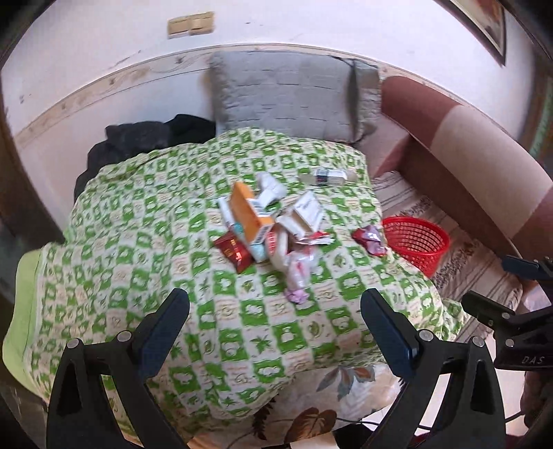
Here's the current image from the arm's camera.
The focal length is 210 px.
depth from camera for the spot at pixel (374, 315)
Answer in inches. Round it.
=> 4 inches
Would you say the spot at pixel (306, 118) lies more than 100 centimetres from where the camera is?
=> No
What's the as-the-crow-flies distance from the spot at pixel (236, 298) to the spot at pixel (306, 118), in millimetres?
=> 675 millimetres
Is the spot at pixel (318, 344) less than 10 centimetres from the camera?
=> No
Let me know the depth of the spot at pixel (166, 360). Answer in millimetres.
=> 224 millimetres
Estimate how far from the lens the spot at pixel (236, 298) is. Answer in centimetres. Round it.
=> 29 centimetres
